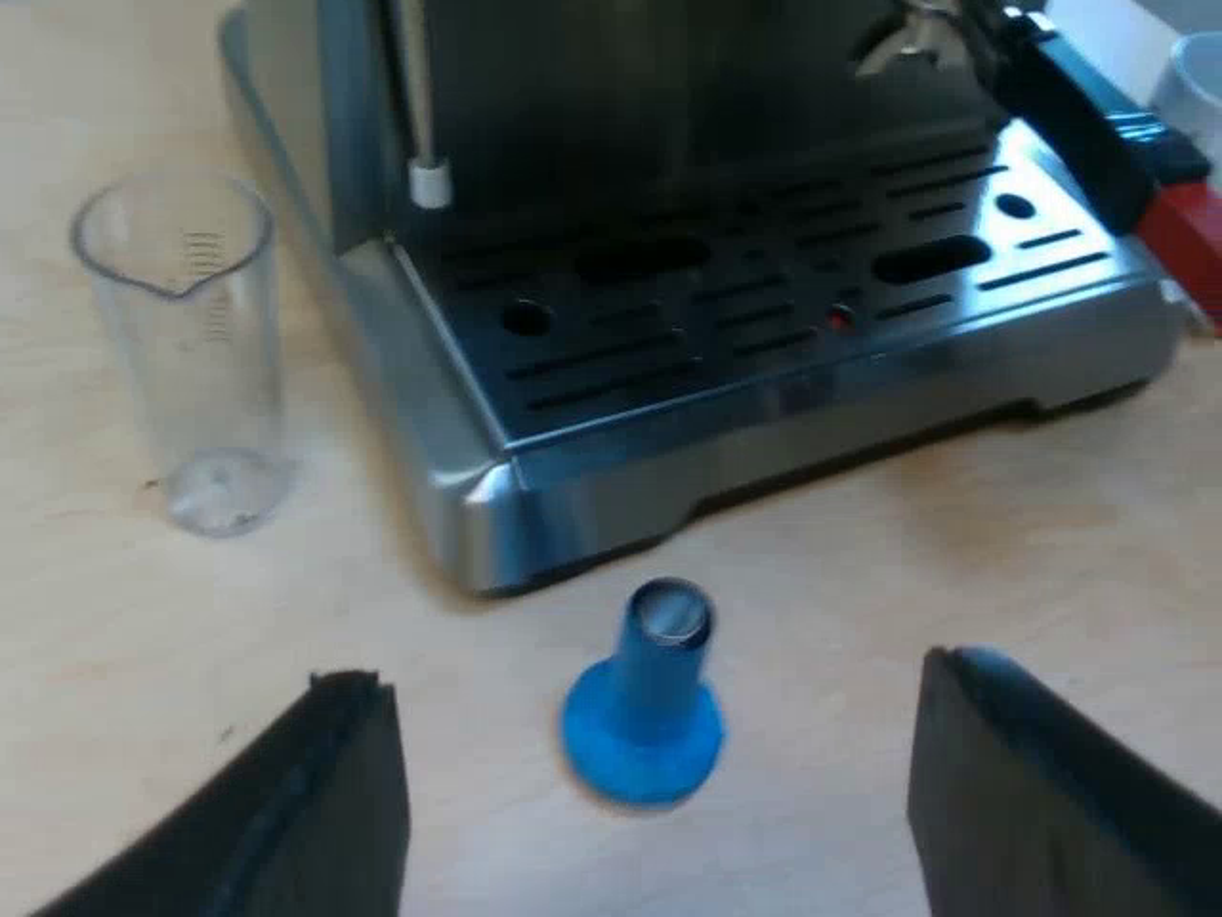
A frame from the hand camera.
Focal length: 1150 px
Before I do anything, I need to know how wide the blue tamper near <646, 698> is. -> 4.5 cm
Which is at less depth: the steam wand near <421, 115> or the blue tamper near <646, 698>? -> The blue tamper
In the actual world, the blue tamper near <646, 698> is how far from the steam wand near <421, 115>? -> 20.2 cm
